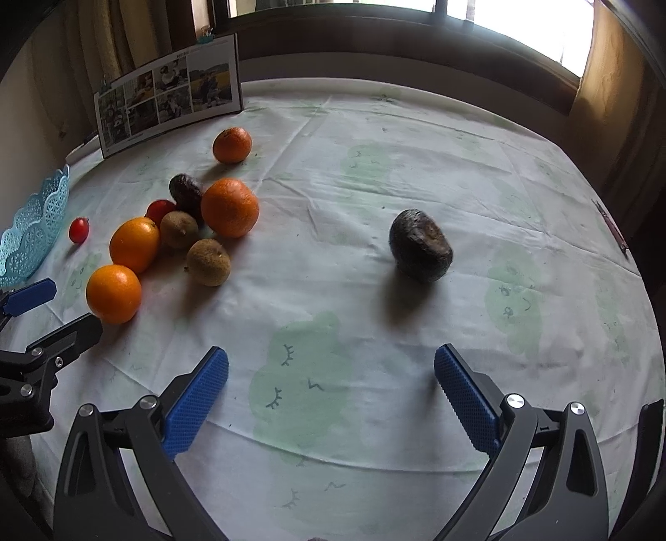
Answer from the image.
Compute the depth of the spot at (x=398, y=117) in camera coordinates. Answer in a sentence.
Along the camera's viewing axis, the spot at (x=398, y=117) is 11 inches out.
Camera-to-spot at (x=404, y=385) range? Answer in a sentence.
The camera sees the spot at (x=404, y=385) at a depth of 4 inches.
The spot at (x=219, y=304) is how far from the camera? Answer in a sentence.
The scene depth at the spot at (x=219, y=304) is 5 inches.
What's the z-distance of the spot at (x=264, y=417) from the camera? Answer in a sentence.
The scene depth at the spot at (x=264, y=417) is 4 inches.
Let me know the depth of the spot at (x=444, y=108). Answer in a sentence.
In this image, the depth of the spot at (x=444, y=108) is roughly 13 inches.
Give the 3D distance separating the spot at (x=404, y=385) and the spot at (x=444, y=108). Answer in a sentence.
The estimated distance from the spot at (x=444, y=108) to the spot at (x=404, y=385) is 16 inches.
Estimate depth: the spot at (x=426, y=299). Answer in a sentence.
From the lens, the spot at (x=426, y=299) is about 5 inches away.
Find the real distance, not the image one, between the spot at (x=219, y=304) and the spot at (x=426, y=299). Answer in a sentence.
A straight line from the spot at (x=219, y=304) to the spot at (x=426, y=299) would be 4 inches long.
